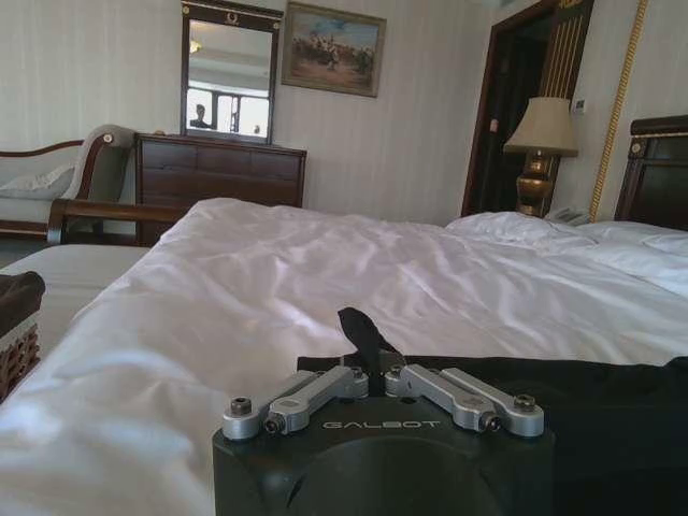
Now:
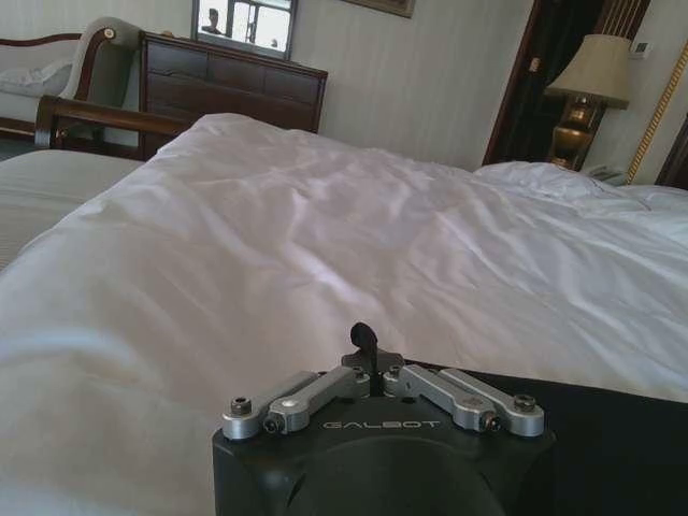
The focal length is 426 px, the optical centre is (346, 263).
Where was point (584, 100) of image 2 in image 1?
[539, 153]
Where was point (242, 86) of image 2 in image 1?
[229, 171]
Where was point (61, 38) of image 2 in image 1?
[64, 145]
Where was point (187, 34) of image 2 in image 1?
[177, 131]
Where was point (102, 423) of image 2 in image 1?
[157, 399]
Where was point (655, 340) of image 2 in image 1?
[566, 344]
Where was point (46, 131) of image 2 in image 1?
[57, 229]
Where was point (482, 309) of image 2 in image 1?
[422, 331]
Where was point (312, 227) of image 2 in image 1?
[291, 285]
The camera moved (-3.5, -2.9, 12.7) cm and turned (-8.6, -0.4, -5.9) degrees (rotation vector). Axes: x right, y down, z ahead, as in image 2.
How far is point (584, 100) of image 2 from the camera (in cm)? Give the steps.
Match in image 1: (539, 153)
Lens distortion: small
With the camera's turn undone = (539, 153) rotated by (8.6, 0.4, 5.9) degrees = (566, 103)
Disparity in x = 566 - 584 = -18 px
Pixels from centre = 566 - 346 = 220 px
Depth = (focal length * move right - pixels from centre * move ahead) / disparity = (426 * (-3.5) - 220 * 12.7) / (-18) = (-1491 - 2794) / (-18) = -4285 / (-18) = 238.1 cm
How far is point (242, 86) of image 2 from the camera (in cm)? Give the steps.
Match in image 1: (229, 171)
Lens distortion: small
With the camera's turn undone = (229, 171) rotated by (8.6, 0.4, 5.9) degrees = (241, 89)
Disparity in y = 89 - 86 = 3 px, too small to triangulate
Depth by eye: about 274.8 cm
